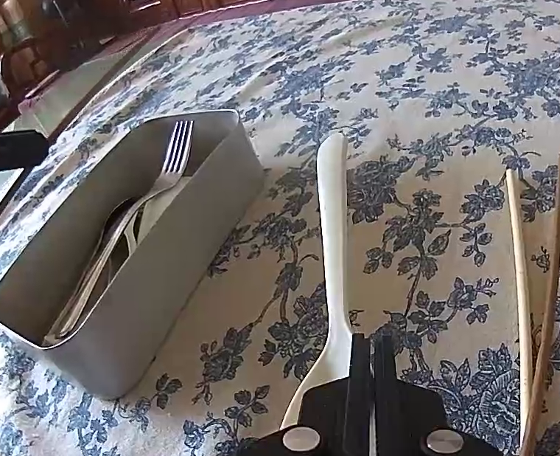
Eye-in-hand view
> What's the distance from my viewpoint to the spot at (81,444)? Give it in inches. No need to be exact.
Measured from the camera, the spot at (81,444) is 9 inches away.
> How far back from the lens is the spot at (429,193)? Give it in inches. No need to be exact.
The distance from the camera to the spot at (429,193) is 11 inches.
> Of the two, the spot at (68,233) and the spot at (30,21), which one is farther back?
Depth comparison of the spot at (68,233) and the spot at (30,21): the farther is the spot at (30,21).
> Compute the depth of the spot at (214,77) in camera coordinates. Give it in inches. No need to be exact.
The spot at (214,77) is at a depth of 22 inches.
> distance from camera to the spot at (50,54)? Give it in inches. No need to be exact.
The distance from the camera to the spot at (50,54) is 68 inches.
